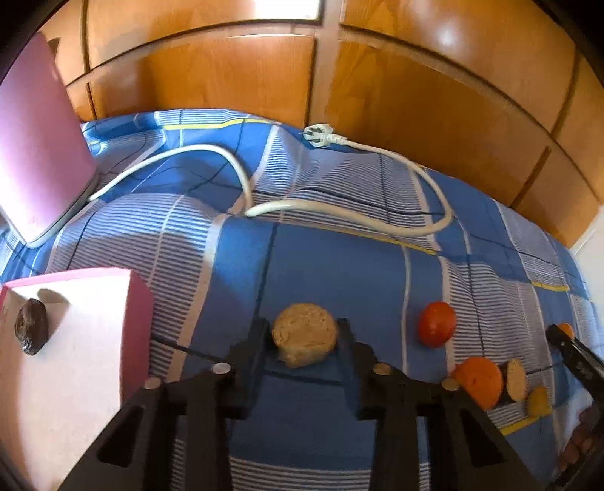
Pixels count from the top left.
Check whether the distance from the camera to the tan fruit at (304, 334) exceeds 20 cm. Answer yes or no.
no

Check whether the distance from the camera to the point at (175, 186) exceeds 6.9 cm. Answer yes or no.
yes

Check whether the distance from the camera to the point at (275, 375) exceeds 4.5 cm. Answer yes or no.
yes

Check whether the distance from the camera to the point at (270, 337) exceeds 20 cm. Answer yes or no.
no

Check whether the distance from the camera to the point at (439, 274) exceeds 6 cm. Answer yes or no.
yes

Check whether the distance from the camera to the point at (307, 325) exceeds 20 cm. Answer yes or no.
no

